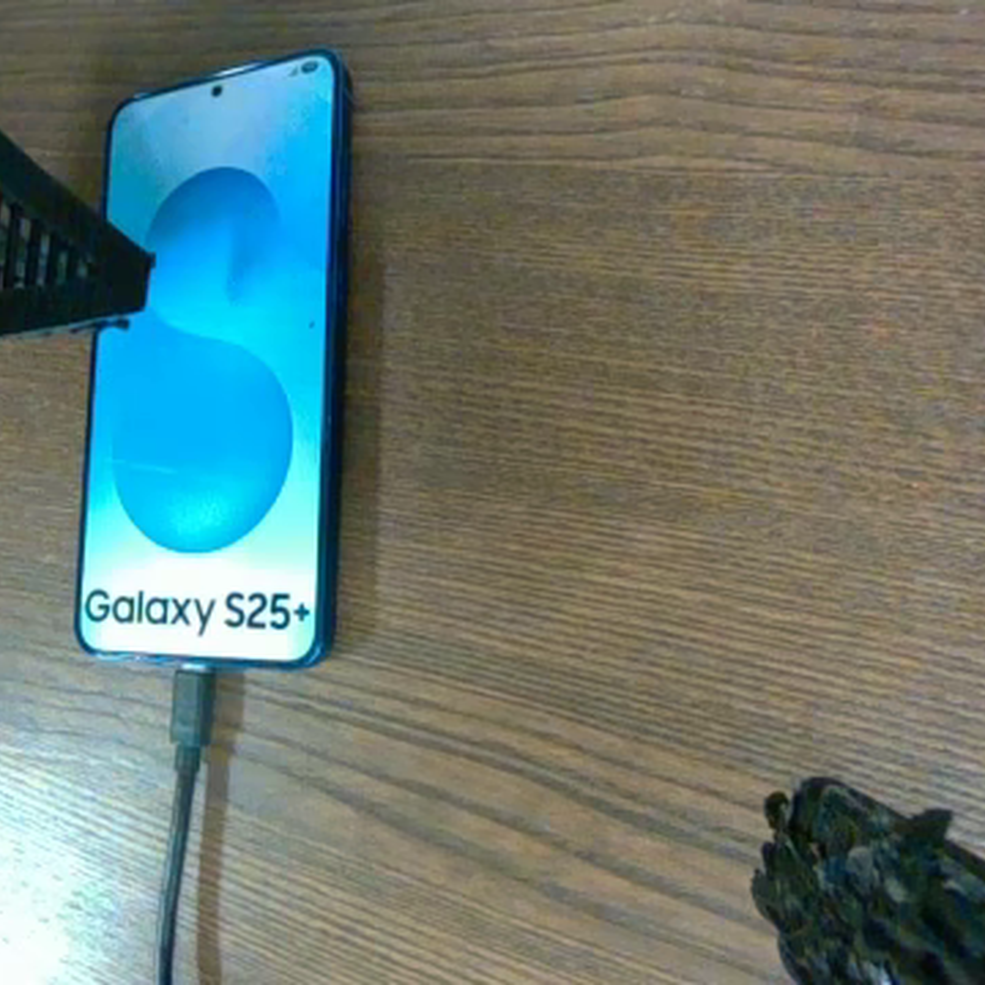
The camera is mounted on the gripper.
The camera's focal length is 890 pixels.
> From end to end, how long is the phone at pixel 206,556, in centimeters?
15.9cm
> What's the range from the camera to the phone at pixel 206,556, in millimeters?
225mm
